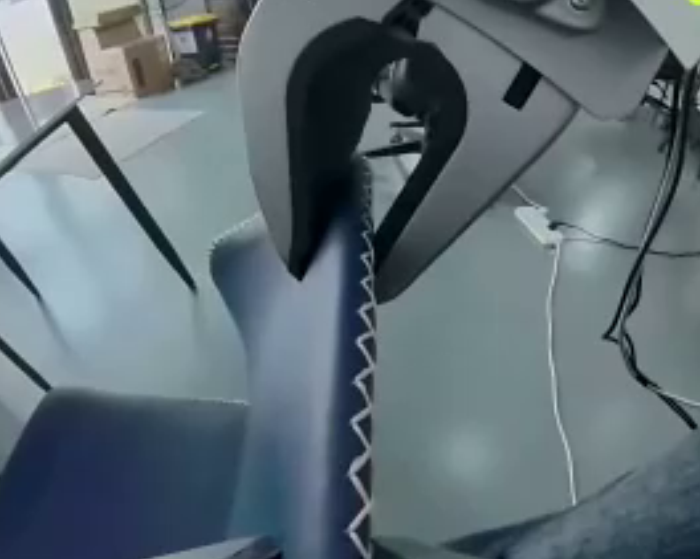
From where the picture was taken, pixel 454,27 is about 11.8 centimetres away.
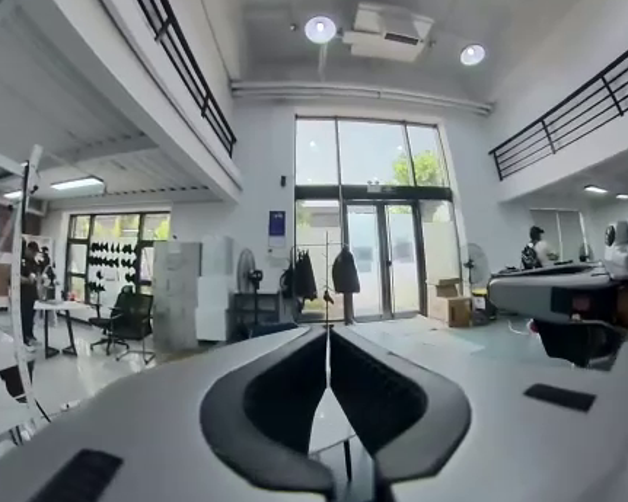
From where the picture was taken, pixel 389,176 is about 447.1 centimetres away.
